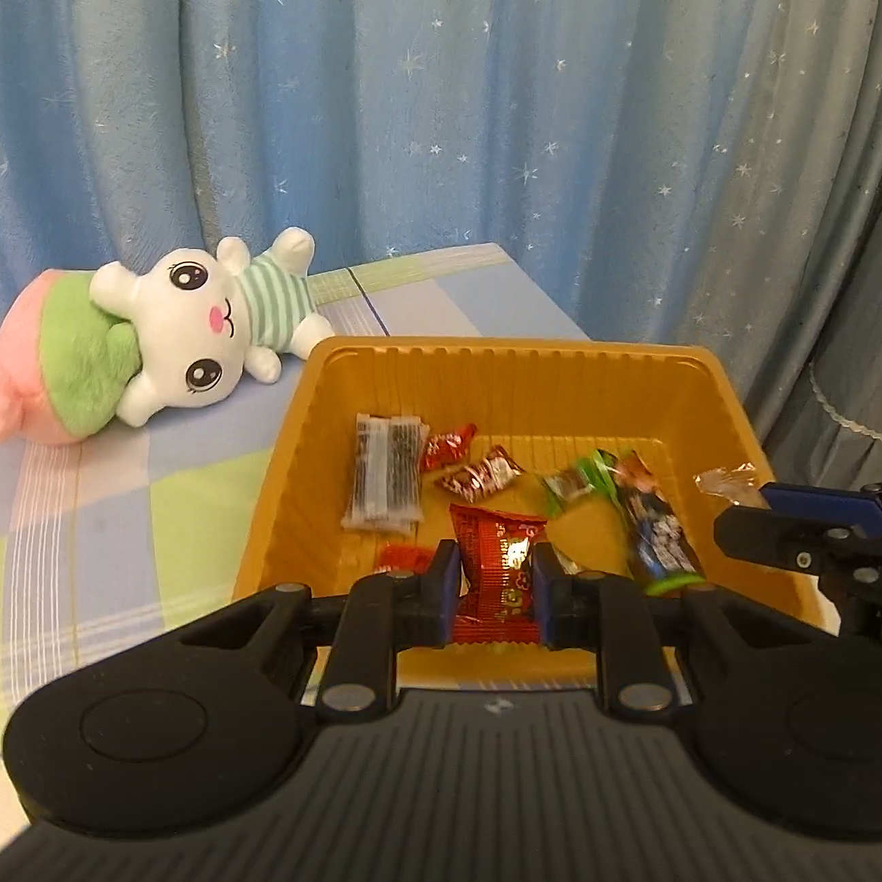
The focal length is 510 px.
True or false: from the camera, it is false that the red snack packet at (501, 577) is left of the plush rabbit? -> True
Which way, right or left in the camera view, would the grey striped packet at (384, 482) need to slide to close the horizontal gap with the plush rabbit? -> Left
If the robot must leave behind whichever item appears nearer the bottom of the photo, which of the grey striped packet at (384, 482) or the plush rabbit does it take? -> The plush rabbit
